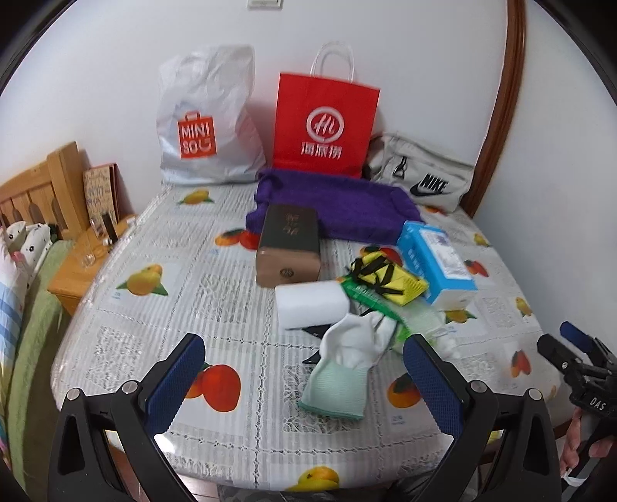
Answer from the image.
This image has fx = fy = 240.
| nearest pick (the purple towel, the white foam block) | The white foam block. |
| the white foam block width estimate | 5.1 cm. |
| the white-and-mint sock depth value | 23.2 cm. |
| the white foam block long side | 8.2 cm. |
